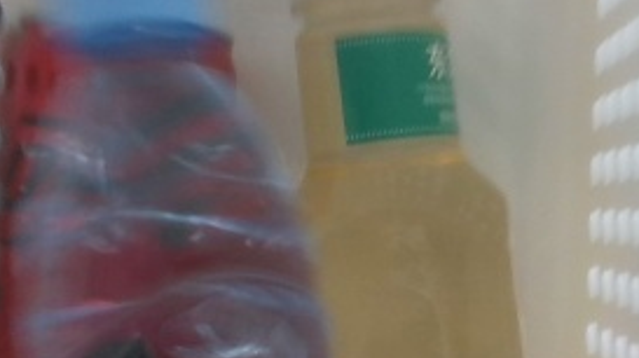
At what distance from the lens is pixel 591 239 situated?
29.6cm

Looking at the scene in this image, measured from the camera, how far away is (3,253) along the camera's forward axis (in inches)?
11.22

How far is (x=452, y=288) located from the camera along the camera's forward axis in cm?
25.9

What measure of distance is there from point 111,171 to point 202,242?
0.086 ft

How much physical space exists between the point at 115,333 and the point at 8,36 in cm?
9.5

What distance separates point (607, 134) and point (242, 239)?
11.7cm

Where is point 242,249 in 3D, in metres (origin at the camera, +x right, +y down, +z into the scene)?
(-0.016, 0.015, 0.228)

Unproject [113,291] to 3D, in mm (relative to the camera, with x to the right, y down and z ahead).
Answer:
(-43, 23, 232)

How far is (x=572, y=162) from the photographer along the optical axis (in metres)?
0.297

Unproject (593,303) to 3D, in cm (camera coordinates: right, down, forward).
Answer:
(7.7, 3.5, 29.6)

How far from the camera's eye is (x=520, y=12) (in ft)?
0.983

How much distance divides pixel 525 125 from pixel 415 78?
0.174 feet

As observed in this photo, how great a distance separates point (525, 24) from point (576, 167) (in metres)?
0.044

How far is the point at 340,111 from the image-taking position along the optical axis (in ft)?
0.853

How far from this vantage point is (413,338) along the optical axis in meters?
0.257

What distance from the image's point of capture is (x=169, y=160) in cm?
23.4

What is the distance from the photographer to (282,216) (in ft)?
0.770
